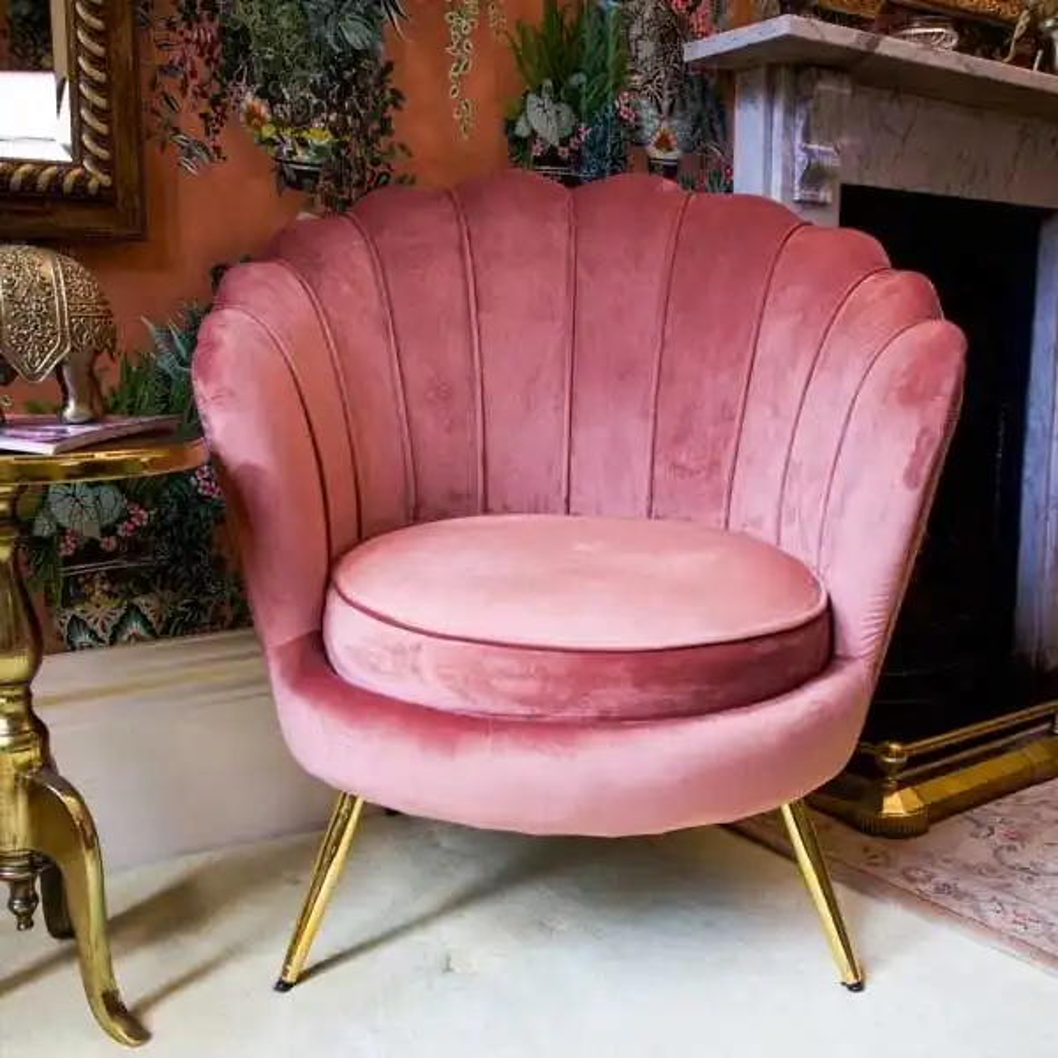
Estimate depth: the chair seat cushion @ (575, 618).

1.760m

